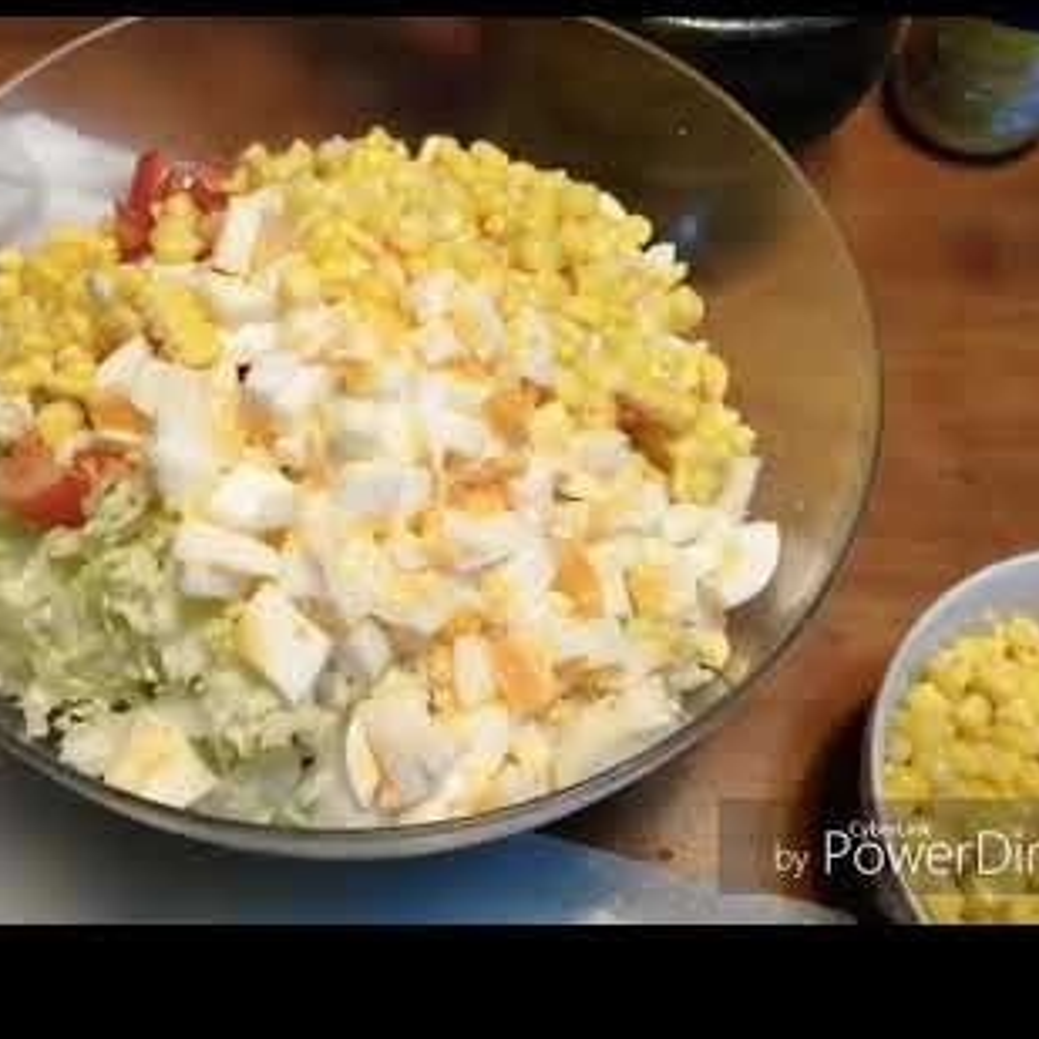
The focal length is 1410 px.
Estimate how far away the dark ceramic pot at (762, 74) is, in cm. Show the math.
Opposite edges: (630, 24), (895, 24)
Physical size ≈ 7.1 cm
Size in pixels = 895 − 630 = 265 px
Depth = focal length × physical size / size in pixels = 1410 × 7.1 / 265 = 37.8 cm
